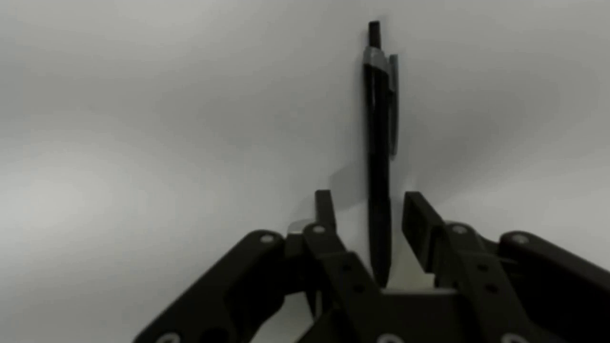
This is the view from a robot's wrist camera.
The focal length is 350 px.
Question: Please report the distance between the lens and the slim black pen @ (379, 166).
Answer: approx. 167 mm

Question: Along the optical axis, what's the offset from point (451, 310) to point (232, 43)?
Answer: approx. 60 mm

Question: Measure point (552, 206) to point (417, 149), straight line.
Answer: approx. 82 mm

Question: Give the depth of point (417, 296) relative to the camera.
Answer: approx. 95 mm

Question: Give the depth of point (358, 209) relative to the camera.
Answer: approx. 182 mm

Question: Quick one: depth of point (131, 239)?
Answer: approx. 186 mm

